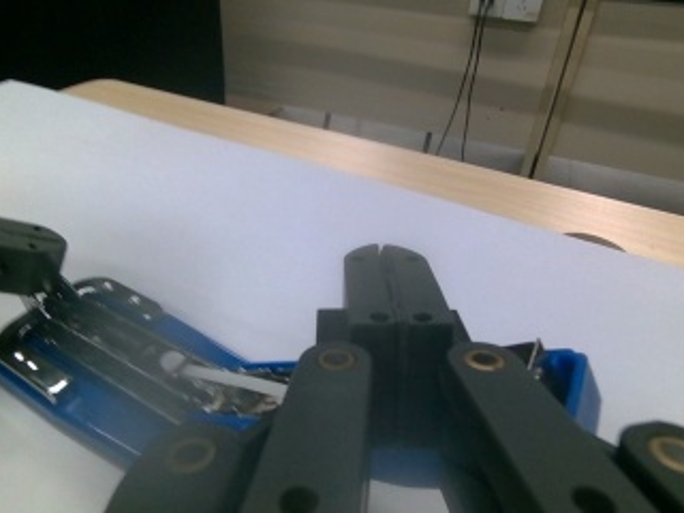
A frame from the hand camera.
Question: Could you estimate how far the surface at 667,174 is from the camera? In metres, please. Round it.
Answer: About 1.20 m.

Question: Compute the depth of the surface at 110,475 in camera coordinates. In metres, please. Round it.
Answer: Estimated at 0.15 m.

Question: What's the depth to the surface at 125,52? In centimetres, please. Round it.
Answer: Estimated at 91 cm.

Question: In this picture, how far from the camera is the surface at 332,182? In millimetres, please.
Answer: It's roughly 312 mm from the lens.

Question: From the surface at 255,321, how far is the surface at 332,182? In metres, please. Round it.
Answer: The distance is about 0.13 m.

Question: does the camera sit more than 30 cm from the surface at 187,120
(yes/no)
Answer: yes

